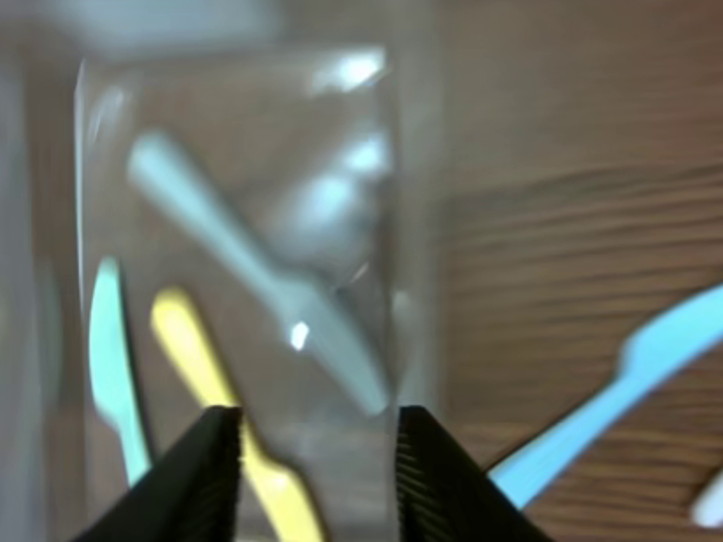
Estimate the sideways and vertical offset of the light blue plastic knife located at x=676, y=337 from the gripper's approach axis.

right: 16.4 cm, down: 7.7 cm

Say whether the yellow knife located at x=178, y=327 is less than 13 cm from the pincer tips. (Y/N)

N

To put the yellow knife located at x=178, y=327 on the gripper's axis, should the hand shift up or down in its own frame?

down

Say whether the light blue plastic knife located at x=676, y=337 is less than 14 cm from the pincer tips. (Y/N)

N

